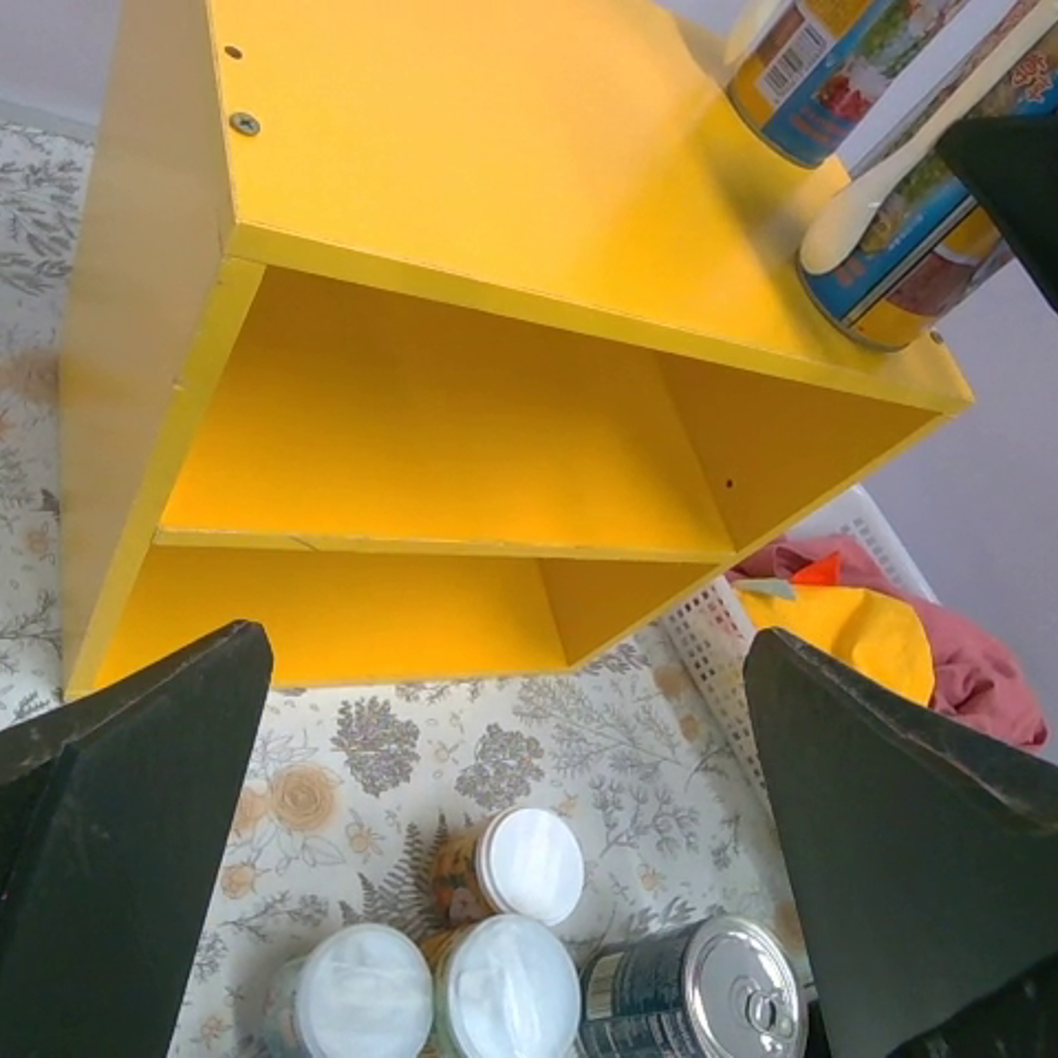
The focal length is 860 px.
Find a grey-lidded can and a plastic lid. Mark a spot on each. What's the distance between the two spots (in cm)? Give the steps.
Grey-lidded can: pixel (706, 990), depth ≈ 44.9 cm
Plastic lid: pixel (364, 986), depth ≈ 40.1 cm
Difference in the image plane ≈ 17.4 cm
Depth difference = 44.9 - 40.1 = 4.8 cm
Total distance = √(difference in the image plane² + depth difference²) = √(17.4² + 4.8²) = 18.0 cm
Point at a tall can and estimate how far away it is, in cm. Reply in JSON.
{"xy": [829, 56], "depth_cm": 39.2}
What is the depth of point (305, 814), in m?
0.49
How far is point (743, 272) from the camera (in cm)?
34.3
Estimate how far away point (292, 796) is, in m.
0.50
